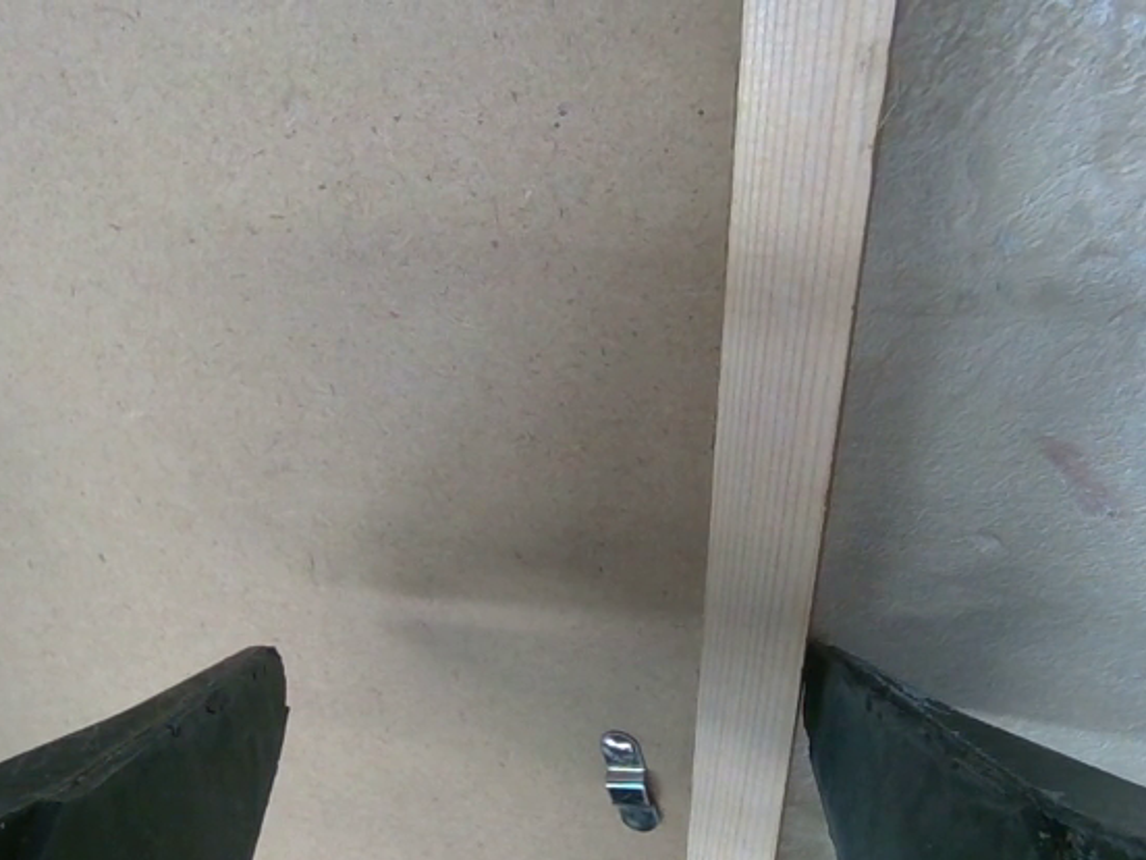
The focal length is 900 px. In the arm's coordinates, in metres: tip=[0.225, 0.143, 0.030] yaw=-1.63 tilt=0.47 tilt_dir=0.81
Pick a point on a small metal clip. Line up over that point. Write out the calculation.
Small metal clip: at (630, 794)
Spot straight below the gripper: (572, 620)
Offset right in the image ~ 0.012 m
Offset up in the image ~ -0.039 m
Image right, in the arm's axes = (cos(yaw), sin(yaw)) = (cos(-1.63), sin(-1.63)) = (-0.059, -0.998)
Image up, in the arm's axes = (-sin(yaw), cos(yaw)) = (0.998, -0.059)
Move = offset right * image right + offset up * image up = 0.012 * (-0.059, -0.998) + (-0.039) * (0.998, -0.059) = (-0.040, -0.010) m
New position = tip + move = (0.225, 0.143) + (-0.040, -0.010) = (0.185, 0.133) m
Distance to move = sqrt((-0.040)**2 + (-0.010)**2) = 0.041 m
Lined up already (within 0.02 m)? 0.041 >= 0.02, so no
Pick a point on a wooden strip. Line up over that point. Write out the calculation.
Wooden strip: at (812, 40)
Spot straight below the gripper: (572, 620)
Offset right in the image ~ 0.031 m
Offset up in the image ~ 0.092 m
Image right, in the arm's axes = (cos(yaw), sin(yaw)) = (cos(-1.63), sin(-1.63)) = (-0.059, -0.998)
Image up, in the arm's axes = (-sin(yaw), cos(yaw)) = (0.998, -0.059)
Move = offset right * image right + offset up * image up = 0.031 * (-0.059, -0.998) + 0.092 * (0.998, -0.059) = (0.090, -0.036) m
New position = tip + move = (0.225, 0.143) + (0.090, -0.036) = (0.315, 0.107) m
Distance to move = sqrt(0.090**2 + (-0.036)**2) = 0.097 m
Lined up already (within 0.02 m)? 0.097 >= 0.02, so no
